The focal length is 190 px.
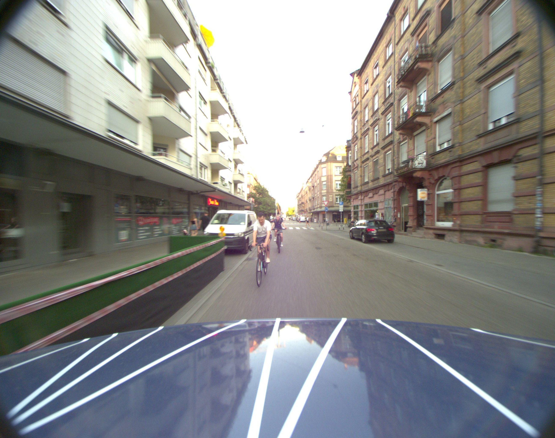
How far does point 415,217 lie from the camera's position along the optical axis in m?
14.0

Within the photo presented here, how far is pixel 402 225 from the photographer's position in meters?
15.9

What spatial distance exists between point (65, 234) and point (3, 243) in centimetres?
266

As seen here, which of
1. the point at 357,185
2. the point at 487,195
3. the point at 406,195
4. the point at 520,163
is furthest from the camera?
the point at 357,185

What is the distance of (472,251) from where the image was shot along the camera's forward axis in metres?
8.83

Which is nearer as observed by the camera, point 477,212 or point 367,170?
point 477,212

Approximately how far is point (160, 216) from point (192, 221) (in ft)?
5.65

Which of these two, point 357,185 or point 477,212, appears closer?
point 477,212

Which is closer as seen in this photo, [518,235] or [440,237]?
[518,235]

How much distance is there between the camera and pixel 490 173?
361 inches

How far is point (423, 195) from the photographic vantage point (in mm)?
12412

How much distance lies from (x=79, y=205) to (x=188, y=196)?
7234 millimetres

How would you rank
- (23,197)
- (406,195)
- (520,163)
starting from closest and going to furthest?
(23,197) < (520,163) < (406,195)

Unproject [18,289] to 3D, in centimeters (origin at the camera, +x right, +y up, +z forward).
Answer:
(-592, -156, 443)

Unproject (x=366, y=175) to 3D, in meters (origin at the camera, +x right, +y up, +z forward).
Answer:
(10.15, 5.31, 22.48)

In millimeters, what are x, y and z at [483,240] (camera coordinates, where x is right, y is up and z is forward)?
(9623, -911, 9170)

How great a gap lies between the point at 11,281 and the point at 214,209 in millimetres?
16160

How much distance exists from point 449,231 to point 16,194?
17.4m

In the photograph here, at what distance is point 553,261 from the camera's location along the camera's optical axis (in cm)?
654

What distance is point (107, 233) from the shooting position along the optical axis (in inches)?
302

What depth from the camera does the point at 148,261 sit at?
7.31m

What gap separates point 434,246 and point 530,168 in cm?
464

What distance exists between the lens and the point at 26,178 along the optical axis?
5264 mm
